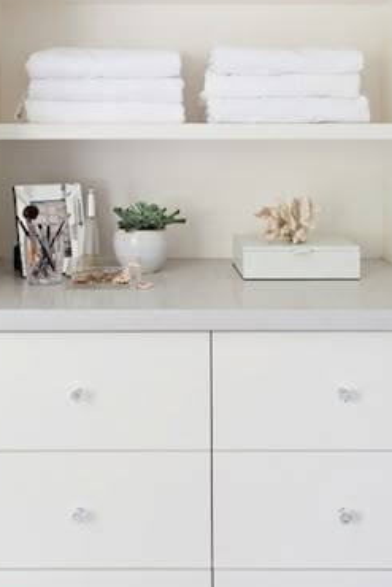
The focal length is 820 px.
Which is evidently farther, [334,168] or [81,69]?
[334,168]

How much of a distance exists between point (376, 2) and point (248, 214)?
66 centimetres

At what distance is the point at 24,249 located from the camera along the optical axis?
76.1 inches

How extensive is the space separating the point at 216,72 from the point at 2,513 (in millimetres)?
1098

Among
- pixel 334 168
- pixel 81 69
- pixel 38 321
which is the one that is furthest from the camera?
pixel 334 168

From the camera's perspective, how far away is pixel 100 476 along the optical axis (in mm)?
1656

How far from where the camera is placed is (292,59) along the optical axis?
192 cm

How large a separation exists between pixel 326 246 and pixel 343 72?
0.42 meters

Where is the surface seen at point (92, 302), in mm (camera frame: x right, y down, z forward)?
(-212, 17, 1677)

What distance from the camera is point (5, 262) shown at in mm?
2192

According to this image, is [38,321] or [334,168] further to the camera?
[334,168]

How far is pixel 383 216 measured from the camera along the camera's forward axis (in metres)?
2.26

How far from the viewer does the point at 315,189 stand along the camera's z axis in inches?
88.1

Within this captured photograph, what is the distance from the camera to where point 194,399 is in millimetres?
1650

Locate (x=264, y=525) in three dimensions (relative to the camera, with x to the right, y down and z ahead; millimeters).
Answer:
(134, 461, 1689)

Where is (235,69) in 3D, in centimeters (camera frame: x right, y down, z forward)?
(10, -54, 192)

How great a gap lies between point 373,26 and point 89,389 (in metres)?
1.27

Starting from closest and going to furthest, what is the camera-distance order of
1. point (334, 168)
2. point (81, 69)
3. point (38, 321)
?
point (38, 321) < point (81, 69) < point (334, 168)

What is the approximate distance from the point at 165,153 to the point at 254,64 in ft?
1.30

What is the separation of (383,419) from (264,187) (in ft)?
2.60

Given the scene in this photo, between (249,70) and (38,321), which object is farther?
(249,70)

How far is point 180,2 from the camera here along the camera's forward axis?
6.91ft

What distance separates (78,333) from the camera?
5.32ft
